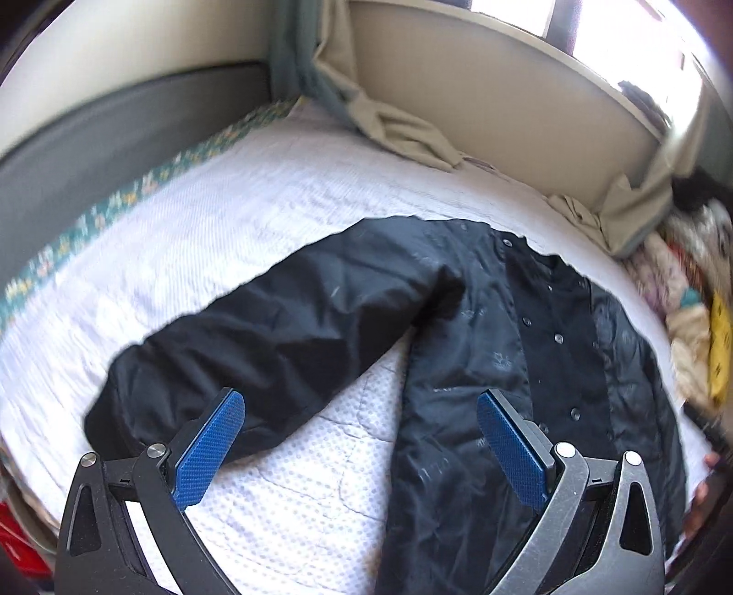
[request] Give me the depth of pixel (532,221). Answer in millimeters.
[reply] Roughly 583 millimetres from the viewpoint.
[request] Give me the depth of pixel (262,93). Answer in millimeters.
[reply] Roughly 699 millimetres from the viewpoint.
[request] Give me the depth of pixel (510,406). Answer in millimeters.
[reply] Roughly 90 millimetres from the viewpoint.
[request] Give me the depth of pixel (155,401). Answer in millimeters.
[reply] Roughly 147 millimetres from the viewpoint.
[request] Give me the depth of pixel (600,307). Answer in millimeters.
[reply] Roughly 361 millimetres from the viewpoint.
[request] Give me the depth of pixel (150,272). Answer in millimeters.
[reply] Roughly 293 millimetres from the viewpoint.
[request] Estimate how far from the lens pixel (207,110) is. Answer in millimeters.
[reply] I'd estimate 535 millimetres.
